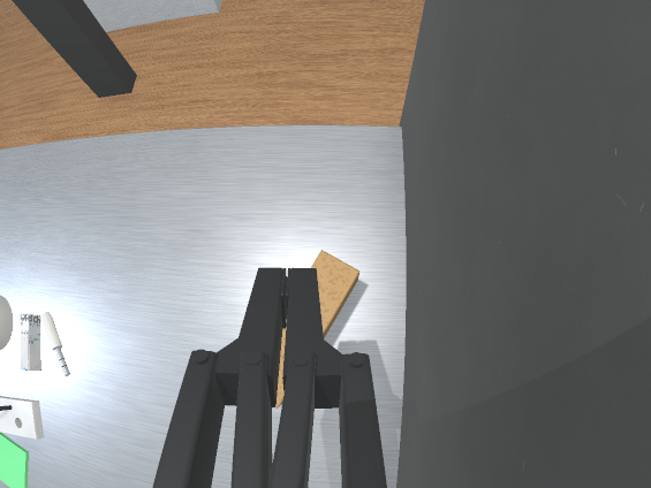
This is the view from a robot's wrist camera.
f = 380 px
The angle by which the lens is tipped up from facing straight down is 14°.
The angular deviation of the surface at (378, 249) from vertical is 90°.
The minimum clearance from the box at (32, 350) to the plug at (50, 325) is 0.4 inches.
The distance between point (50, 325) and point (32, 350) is 1.4 inches.
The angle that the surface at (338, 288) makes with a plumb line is 90°.
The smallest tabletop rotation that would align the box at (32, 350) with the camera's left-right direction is 85°.
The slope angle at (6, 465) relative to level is 0°.
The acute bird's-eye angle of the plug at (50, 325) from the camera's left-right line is 58°.
